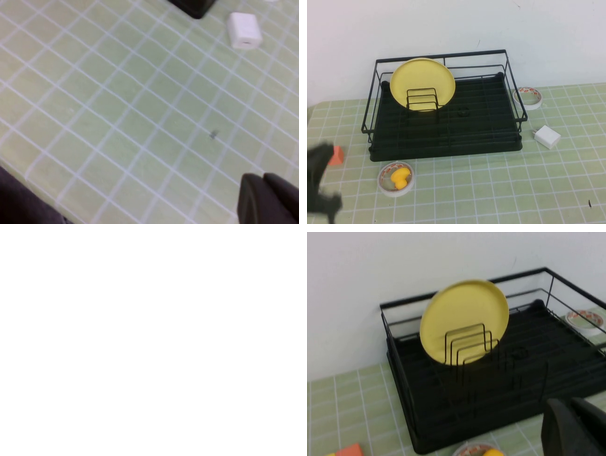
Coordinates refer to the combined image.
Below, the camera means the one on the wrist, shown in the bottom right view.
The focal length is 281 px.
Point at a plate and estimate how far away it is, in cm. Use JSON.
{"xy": [464, 315], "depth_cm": 60.1}
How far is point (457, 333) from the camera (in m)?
0.61
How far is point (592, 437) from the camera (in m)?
0.08
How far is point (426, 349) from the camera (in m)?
0.59
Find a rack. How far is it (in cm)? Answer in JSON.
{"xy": [415, 418], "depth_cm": 46.4}
